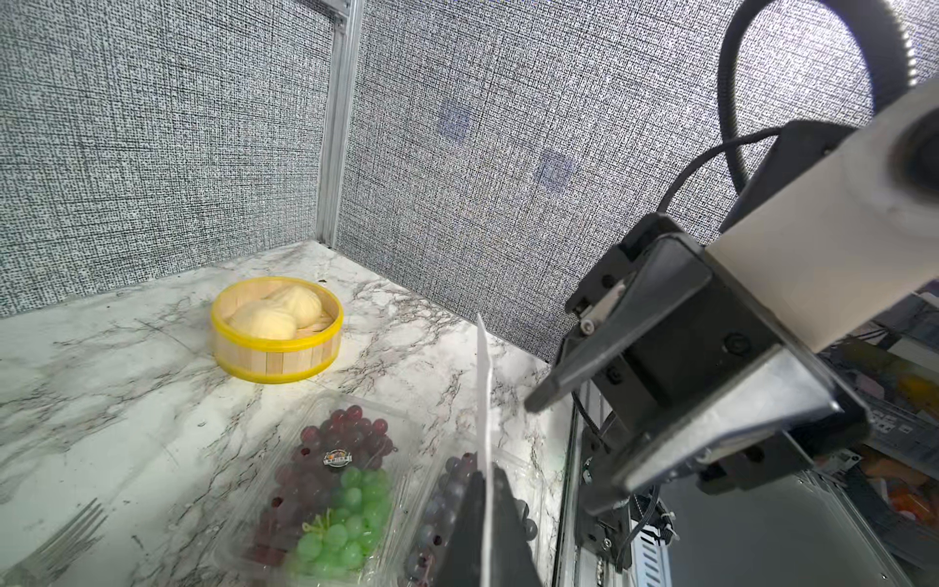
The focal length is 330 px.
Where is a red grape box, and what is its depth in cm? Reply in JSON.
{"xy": [318, 520], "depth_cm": 27.0}
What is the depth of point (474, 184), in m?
0.70
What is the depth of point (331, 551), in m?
0.26
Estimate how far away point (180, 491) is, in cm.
30.6
